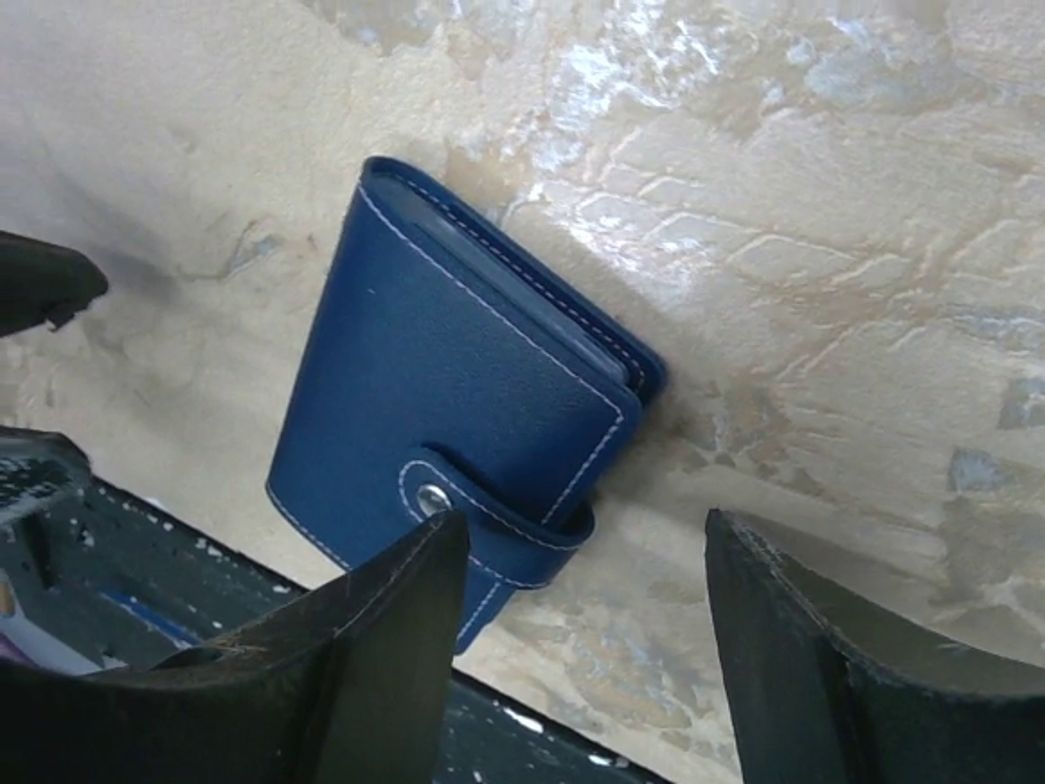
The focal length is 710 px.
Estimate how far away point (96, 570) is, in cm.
31.2
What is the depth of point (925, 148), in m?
0.107
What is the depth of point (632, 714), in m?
0.196
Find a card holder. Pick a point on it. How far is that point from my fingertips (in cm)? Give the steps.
Where the fingertips would meet: at (583, 528), depth ≈ 14.9 cm
Card holder: at (454, 391), depth ≈ 14.7 cm
Ahead = object depth − fingertip depth = 14.7 − 14.9 = -0.2 cm
Right of the fingertips ≈ -2.7 cm
Down from the fingertips ≈ -2.9 cm
Straight-line distance = √(ahead² + right² + down²) = √((-0.2)² + (-2.7)² + (-2.9)²) = 4.0 cm
